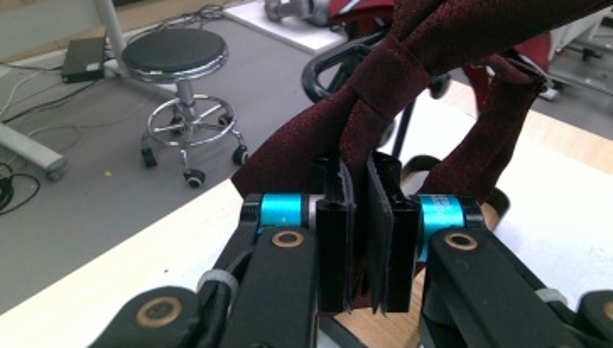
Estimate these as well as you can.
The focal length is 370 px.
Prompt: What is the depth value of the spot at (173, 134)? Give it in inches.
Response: 55.3 inches

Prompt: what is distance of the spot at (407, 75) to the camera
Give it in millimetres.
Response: 86 millimetres

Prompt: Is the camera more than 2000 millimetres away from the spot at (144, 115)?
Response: nope

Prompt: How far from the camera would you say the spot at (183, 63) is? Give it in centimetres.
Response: 105.4 centimetres

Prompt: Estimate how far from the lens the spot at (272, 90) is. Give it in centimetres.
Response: 174.1 centimetres

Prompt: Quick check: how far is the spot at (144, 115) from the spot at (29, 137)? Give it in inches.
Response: 16.0 inches

